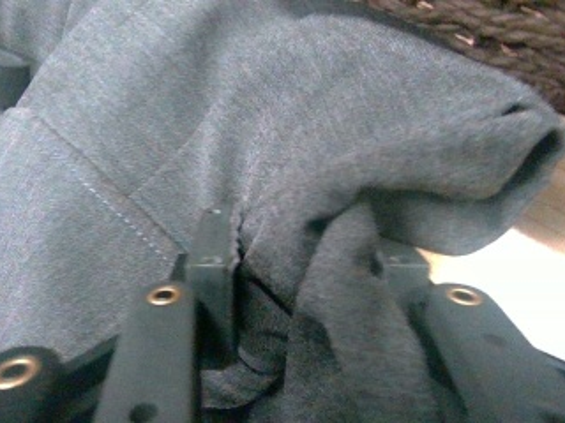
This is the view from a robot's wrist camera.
depth order point (48, 94) vs point (278, 41) - farther: point (48, 94)
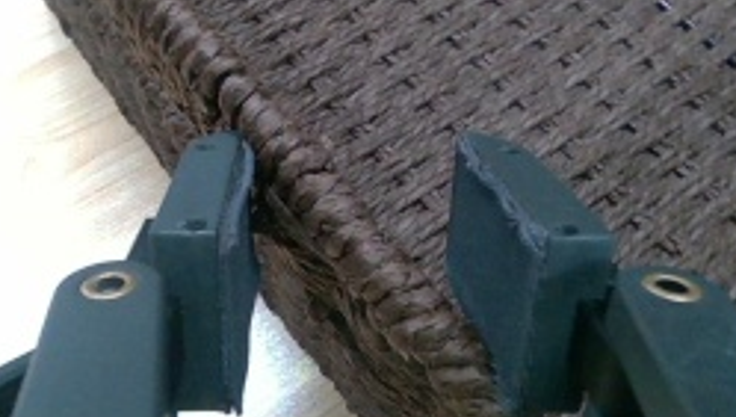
depth order point (539, 235) vs point (654, 54) - farther: point (654, 54)
